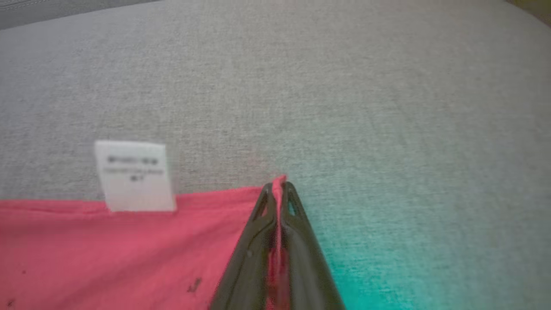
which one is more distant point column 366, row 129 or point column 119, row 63 point column 119, row 63
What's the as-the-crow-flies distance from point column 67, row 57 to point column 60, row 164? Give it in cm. 9.8
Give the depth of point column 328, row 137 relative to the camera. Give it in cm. 11.4
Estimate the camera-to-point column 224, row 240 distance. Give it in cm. 9.0
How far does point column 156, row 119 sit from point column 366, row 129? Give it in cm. 11.8
